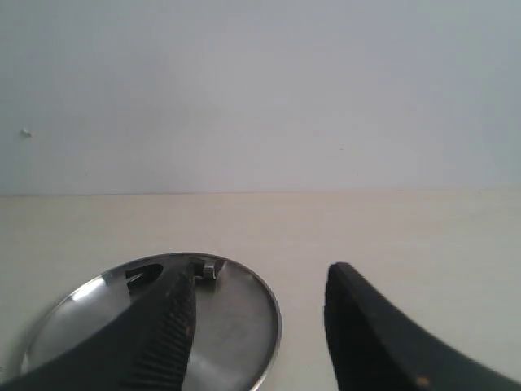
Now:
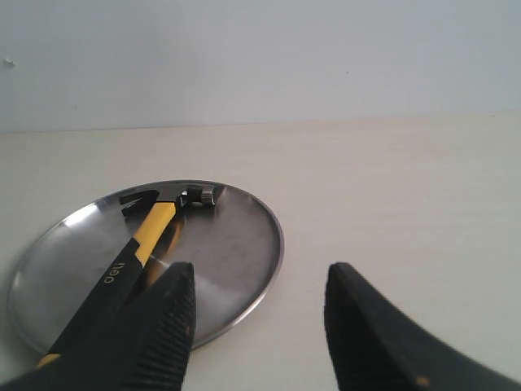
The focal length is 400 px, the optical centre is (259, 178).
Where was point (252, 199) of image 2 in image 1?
[252, 275]
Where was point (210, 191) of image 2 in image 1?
[212, 266]
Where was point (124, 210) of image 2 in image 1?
[129, 283]
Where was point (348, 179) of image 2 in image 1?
[342, 255]
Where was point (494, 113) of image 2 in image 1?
[478, 189]
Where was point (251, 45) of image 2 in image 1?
[252, 123]
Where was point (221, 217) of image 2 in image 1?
[222, 293]
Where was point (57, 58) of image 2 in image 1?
[71, 131]
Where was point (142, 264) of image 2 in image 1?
hidden
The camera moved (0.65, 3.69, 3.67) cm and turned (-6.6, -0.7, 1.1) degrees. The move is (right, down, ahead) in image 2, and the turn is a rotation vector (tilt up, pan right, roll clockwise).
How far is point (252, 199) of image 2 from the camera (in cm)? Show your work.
In image 1: (252, 275)
Lens distortion: small
Corrected for the turn = (252, 275) rotated by (6.6, 0.7, -1.1) degrees = (258, 227)
Parallax in y = 227 - 199 = 28 px
Pixels from centre = 227 - 178 = 49 px
Depth = (focal length * move down - pixels from centre * move ahead) / parallax = (400 * 3.69 - 49 * 3.67) / 28 = (1476 - 179.83) / 28 = 1296.17 / 28 = 46.3 cm
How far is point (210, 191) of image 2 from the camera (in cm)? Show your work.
In image 1: (212, 266)
Lens distortion: small
Corrected for the turn = (212, 266) rotated by (6.6, 0.7, -1.1) degrees = (219, 219)
Parallax in y = 219 - 191 = 28 px
Pixels from centre = 219 - 178 = 41 px
Depth = (focal length * move down - pixels from centre * move ahead) / parallax = (400 * 3.69 - 41 * 3.67) / 28 = (1476 - 150.47) / 28 = 1325.53 / 28 = 47.3 cm
